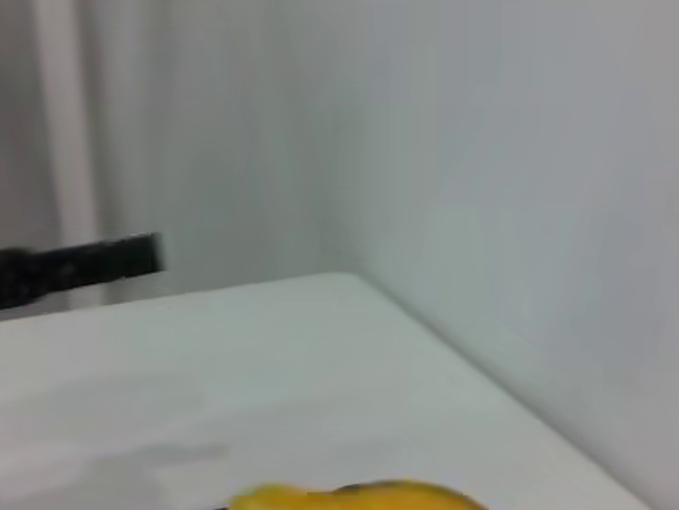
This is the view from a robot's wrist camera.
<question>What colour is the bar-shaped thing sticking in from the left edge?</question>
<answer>It is black</answer>
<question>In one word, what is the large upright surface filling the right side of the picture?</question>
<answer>Wall</answer>
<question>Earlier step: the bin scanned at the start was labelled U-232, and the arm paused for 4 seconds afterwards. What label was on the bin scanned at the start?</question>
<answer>The bin was labelled U-232.</answer>
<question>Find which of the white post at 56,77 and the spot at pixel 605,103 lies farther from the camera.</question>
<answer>The white post at 56,77</answer>
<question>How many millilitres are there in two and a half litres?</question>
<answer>There are 2,500 millilitres in two and a half litres.</answer>
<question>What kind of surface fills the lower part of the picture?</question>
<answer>It is a plain white, flat surface like a tabletop.</answer>
